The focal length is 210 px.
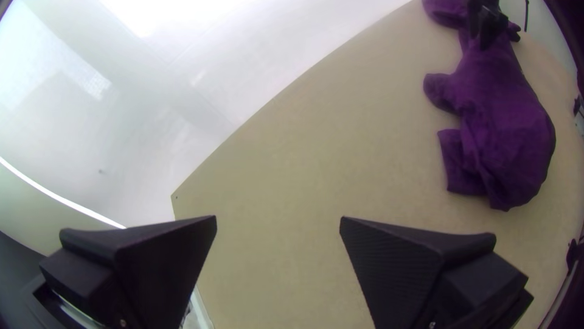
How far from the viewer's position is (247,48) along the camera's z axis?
498 mm

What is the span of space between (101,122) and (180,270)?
56.4 centimetres

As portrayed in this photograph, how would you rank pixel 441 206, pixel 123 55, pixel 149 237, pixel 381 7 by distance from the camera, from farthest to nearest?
1. pixel 381 7
2. pixel 123 55
3. pixel 441 206
4. pixel 149 237

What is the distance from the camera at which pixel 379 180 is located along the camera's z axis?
0.938 feet

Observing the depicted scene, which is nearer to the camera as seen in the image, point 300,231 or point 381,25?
point 300,231

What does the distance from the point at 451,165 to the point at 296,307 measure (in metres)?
0.308

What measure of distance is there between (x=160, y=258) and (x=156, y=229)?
11 mm

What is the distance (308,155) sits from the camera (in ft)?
1.207

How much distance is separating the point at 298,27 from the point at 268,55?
4.96 inches

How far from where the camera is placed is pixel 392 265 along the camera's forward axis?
6.1 centimetres

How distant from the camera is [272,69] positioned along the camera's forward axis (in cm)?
57.1

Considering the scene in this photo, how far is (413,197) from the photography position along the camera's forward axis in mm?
249

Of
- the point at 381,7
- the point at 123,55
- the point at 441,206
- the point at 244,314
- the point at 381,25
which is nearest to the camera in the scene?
the point at 441,206

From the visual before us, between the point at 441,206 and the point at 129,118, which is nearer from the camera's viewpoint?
the point at 441,206

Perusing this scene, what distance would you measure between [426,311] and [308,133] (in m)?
0.367

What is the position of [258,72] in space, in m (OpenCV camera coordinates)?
(-0.055, -0.276, 0.560)

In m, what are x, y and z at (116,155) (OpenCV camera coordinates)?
(-0.471, -0.038, 0.482)

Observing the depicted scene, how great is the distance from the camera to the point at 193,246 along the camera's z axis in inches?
3.16

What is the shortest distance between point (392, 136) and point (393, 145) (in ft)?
0.054

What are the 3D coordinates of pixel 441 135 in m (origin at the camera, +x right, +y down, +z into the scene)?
(0.258, -0.052, 0.254)

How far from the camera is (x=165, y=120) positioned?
51.6 centimetres

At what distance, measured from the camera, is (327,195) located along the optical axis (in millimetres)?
318

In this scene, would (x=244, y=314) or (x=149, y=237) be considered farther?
(x=244, y=314)
